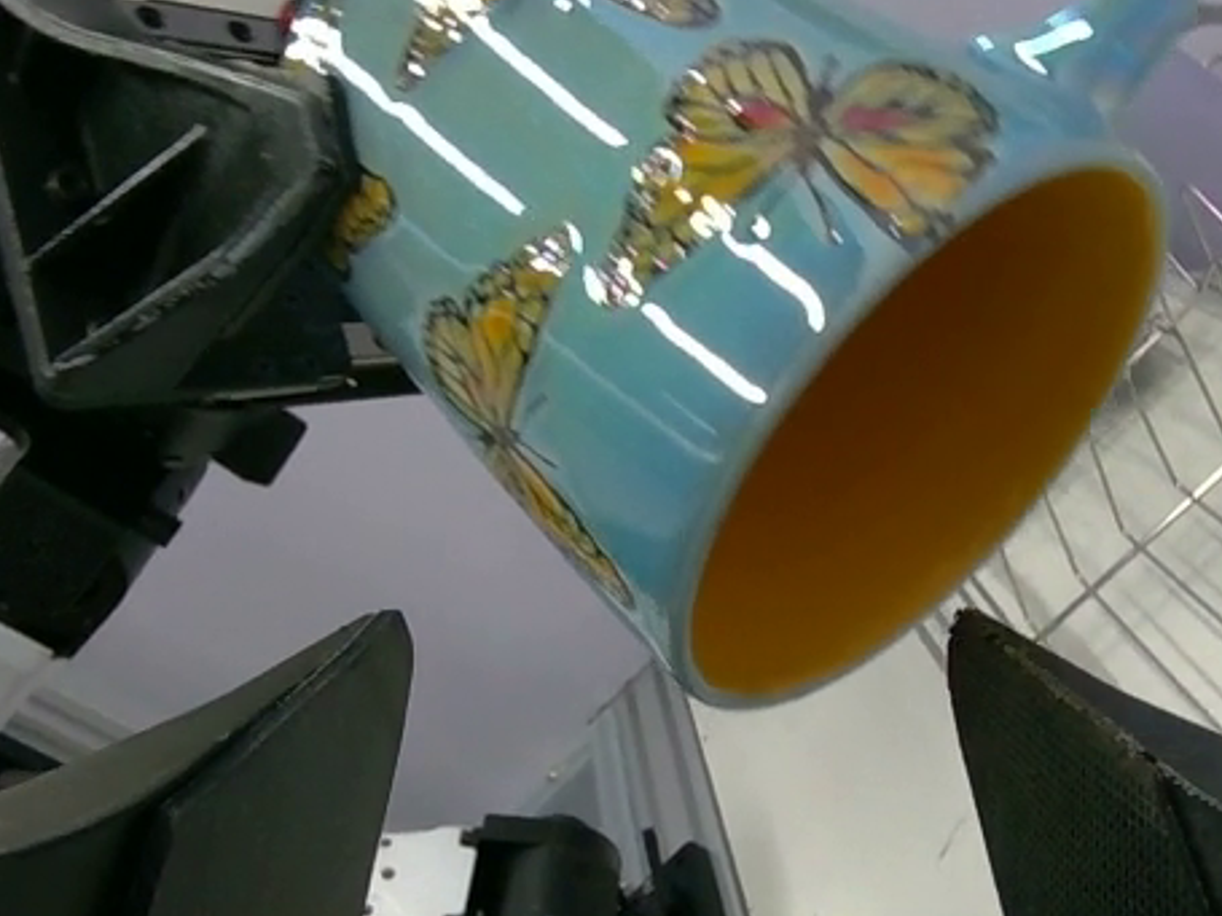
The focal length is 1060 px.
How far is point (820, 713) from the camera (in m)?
0.60
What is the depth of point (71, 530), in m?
0.31
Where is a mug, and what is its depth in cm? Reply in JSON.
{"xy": [772, 283], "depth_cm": 10.2}
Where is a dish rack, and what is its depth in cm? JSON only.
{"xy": [1164, 568], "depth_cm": 46.7}
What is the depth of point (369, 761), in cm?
12.9
